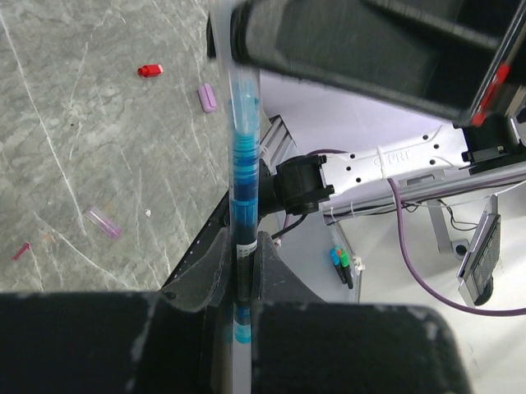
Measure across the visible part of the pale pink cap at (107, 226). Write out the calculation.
Physical size ~ 3.9 cm
Opposite edges: (89, 209), (118, 236)
Size in pixels = sqrt((118 - 89)**2 + (236 - 209)**2) = 40 px
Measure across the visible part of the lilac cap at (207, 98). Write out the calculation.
Physical size ~ 4.5 cm
Opposite edges: (203, 84), (211, 111)
Size in pixels = sqrt((211 - 203)**2 + (111 - 84)**2) = 28 px
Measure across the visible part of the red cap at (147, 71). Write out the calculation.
Physical size ~ 3.4 cm
Opposite edges: (137, 71), (162, 71)
Size in pixels = 162 - 137 = 25 px
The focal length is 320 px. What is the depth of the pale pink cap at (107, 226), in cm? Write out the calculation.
Depth = focal length * physical size / size in pixels = 320 * 3.9 / 40 = 31.2 cm
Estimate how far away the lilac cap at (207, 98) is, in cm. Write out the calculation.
Depth = focal length * physical size / size in pixels = 320 * 4.5 / 28 = 51.4 cm
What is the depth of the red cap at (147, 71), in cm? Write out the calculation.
Depth = focal length * physical size / size in pixels = 320 * 3.4 / 25 = 43.5 cm
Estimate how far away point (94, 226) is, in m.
0.320
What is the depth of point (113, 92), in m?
0.381
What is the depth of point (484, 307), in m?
1.051
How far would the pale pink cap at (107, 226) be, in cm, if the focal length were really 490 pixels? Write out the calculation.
Depth = focal length * physical size / size in pixels = 490 * 3.9 / 40 = 47.8 cm
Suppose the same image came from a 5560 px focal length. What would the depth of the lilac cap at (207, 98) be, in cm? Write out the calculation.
Depth = focal length * physical size / size in pixels = 5560 * 4.5 / 28 = 893.6 cm
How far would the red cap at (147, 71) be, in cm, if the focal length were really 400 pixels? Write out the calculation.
Depth = focal length * physical size / size in pixels = 400 * 3.4 / 25 = 54.4 cm
